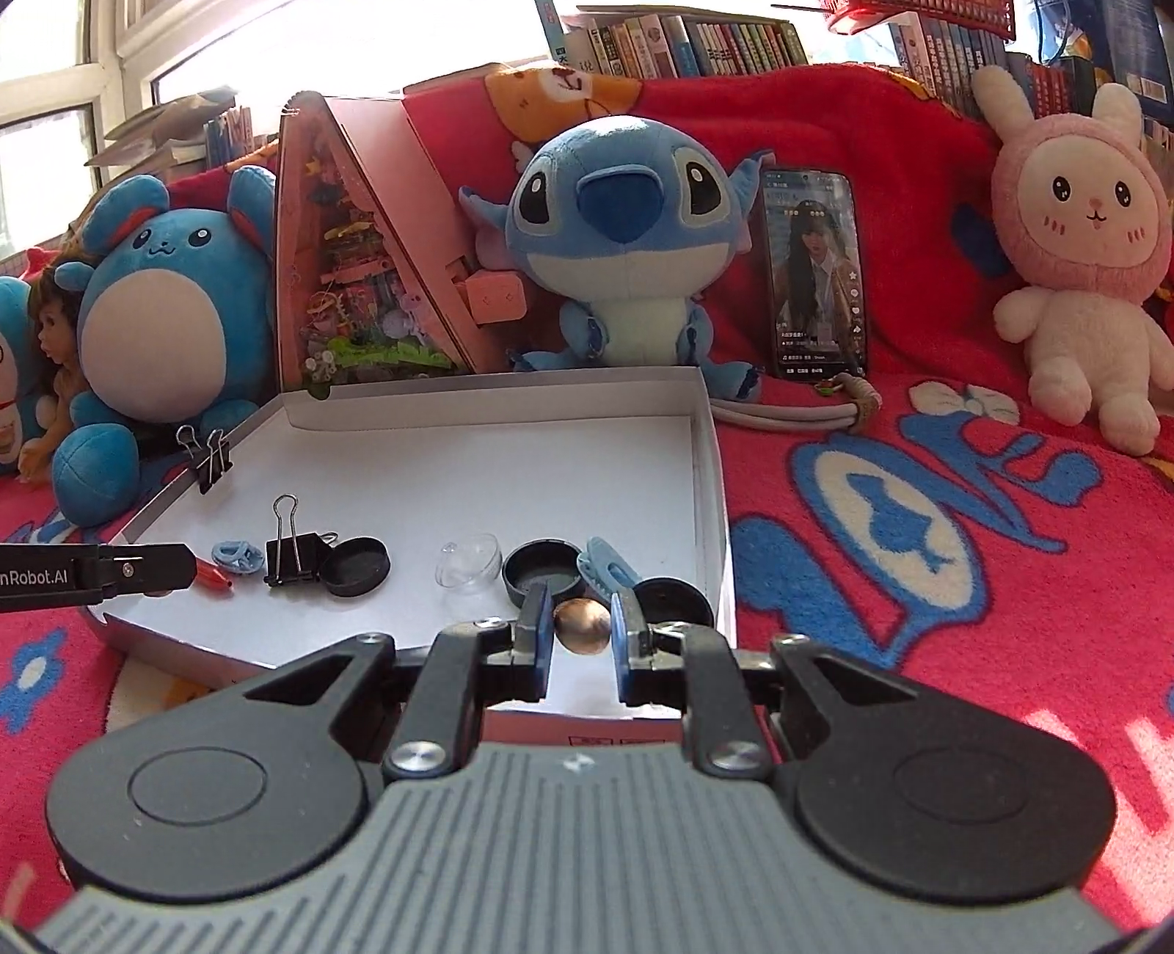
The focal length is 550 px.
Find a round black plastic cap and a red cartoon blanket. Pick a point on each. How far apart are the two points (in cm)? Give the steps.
Round black plastic cap: pixel (552, 561), depth ≈ 22.2 cm
Red cartoon blanket: pixel (976, 548), depth ≈ 20.3 cm
Offset in the image plane ≈ 19.4 cm
Depth offset = 22.2 - 20.3 = 1.9 cm
Total distance = √(offset in the image plane² + depth offset²) = √(19.4² + 1.9²) = 19.5 cm
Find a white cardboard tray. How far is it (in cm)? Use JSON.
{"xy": [572, 455], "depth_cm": 30.4}
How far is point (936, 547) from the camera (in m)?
0.209
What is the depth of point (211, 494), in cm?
29.3
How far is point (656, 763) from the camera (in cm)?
5.6
